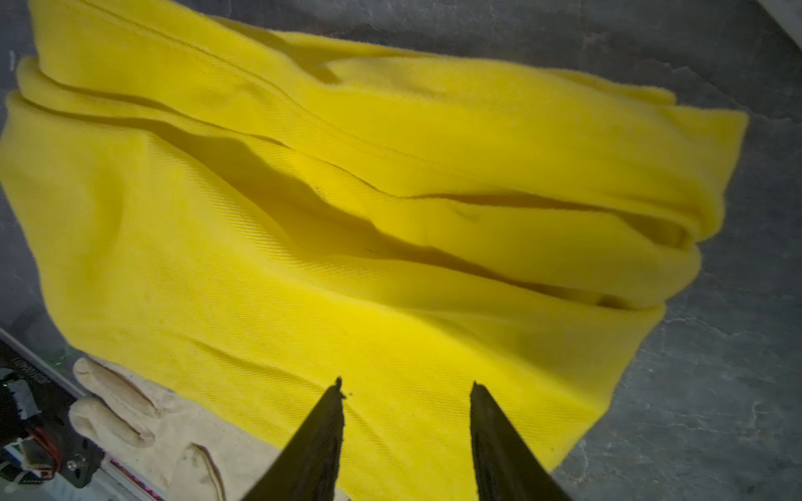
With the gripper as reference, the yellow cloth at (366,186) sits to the left.
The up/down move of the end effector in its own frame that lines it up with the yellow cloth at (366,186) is 5 cm up.
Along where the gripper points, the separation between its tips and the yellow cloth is 8 cm.
